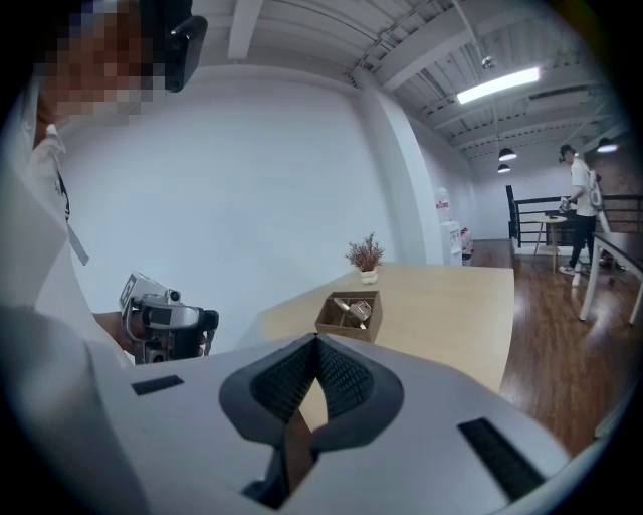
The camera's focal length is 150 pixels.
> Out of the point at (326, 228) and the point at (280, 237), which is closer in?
point at (280, 237)
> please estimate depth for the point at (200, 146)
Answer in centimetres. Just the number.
64.0
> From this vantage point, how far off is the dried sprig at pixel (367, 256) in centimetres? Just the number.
78.4
